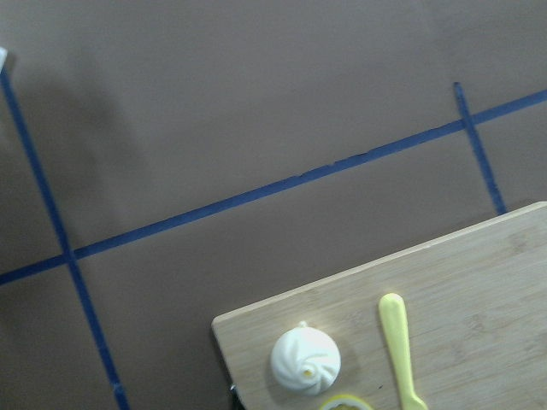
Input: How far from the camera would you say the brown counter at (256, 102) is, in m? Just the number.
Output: 0.377
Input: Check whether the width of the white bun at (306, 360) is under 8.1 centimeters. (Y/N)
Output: Y
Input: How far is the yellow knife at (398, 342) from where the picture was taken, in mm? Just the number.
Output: 357
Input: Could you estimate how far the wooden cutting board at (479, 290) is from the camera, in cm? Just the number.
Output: 35.7
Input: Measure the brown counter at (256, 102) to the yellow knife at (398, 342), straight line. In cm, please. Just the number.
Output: 25.6
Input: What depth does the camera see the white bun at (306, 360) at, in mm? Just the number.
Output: 339
